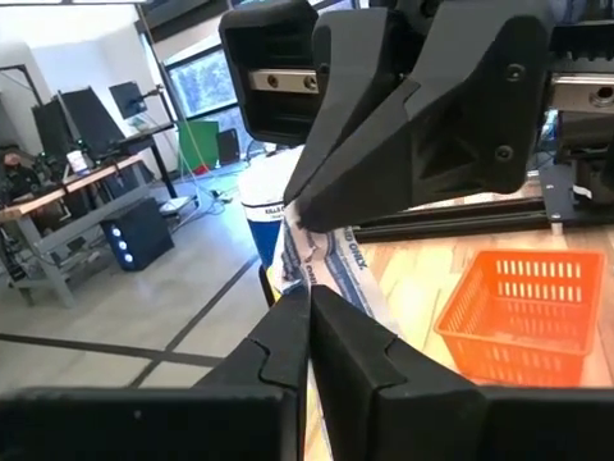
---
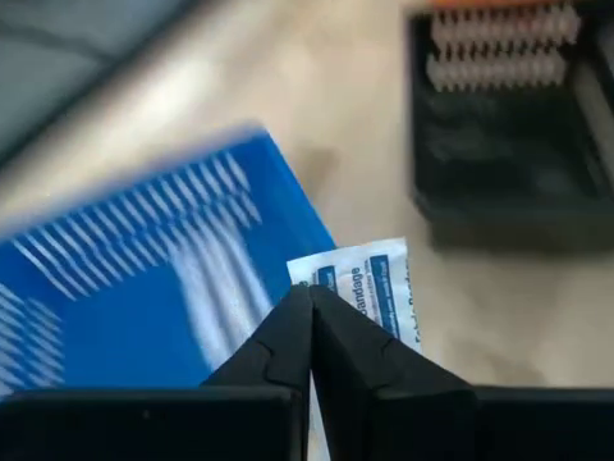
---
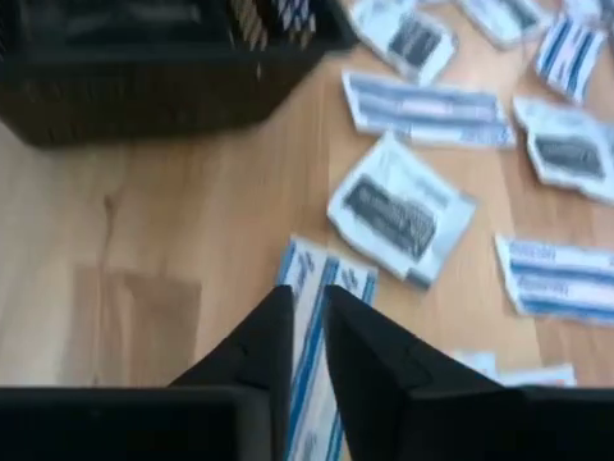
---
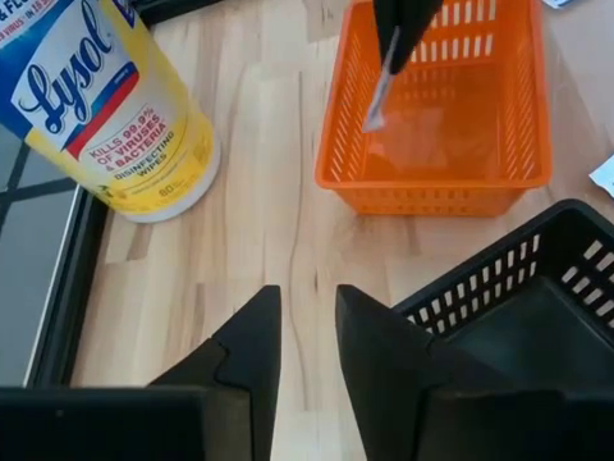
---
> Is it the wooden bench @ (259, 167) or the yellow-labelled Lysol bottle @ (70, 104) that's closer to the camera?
Between the yellow-labelled Lysol bottle @ (70, 104) and the wooden bench @ (259, 167), the nearer to the camera turns out to be the yellow-labelled Lysol bottle.
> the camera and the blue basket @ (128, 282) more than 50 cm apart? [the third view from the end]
no
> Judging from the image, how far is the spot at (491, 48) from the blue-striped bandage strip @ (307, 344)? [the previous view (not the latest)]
The distance from the spot at (491, 48) to the blue-striped bandage strip @ (307, 344) is 20.4 cm.
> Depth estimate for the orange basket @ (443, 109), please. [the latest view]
The range from the camera to the orange basket @ (443, 109) is 30.0 cm.
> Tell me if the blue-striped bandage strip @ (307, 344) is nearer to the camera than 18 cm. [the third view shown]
yes
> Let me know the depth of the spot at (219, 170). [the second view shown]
Along the camera's viewing axis, the spot at (219, 170) is 20.3 cm out.
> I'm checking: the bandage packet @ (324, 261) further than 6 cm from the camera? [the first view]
yes
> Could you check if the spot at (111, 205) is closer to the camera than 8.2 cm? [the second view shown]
no
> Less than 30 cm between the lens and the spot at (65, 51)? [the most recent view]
yes
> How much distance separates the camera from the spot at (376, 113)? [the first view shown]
From the lens, the spot at (376, 113) is about 11.2 cm away.
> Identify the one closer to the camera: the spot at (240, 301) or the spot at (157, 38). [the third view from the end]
Between the spot at (157, 38) and the spot at (240, 301), the nearer to the camera turns out to be the spot at (240, 301).
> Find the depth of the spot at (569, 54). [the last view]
The estimated depth of the spot at (569, 54) from the camera is 29.4 cm.
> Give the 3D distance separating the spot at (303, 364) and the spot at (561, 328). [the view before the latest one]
The spot at (561, 328) lies at a distance from the spot at (303, 364) of about 11.0 cm.
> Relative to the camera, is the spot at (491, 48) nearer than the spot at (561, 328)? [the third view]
no
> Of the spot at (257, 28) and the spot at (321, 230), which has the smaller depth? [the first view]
Of the spot at (257, 28) and the spot at (321, 230), the shallower in depth is the spot at (321, 230).
